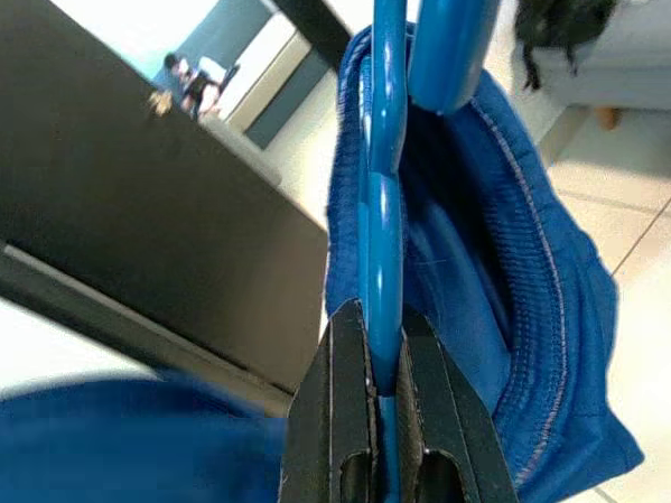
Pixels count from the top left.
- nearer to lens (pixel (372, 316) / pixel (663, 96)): Pixel (372, 316).
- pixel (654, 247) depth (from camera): 905 millimetres.
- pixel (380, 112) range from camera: 85 millimetres.
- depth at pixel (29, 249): 909 millimetres.
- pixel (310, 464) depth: 67 millimetres.
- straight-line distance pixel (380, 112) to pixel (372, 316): 39 millimetres.
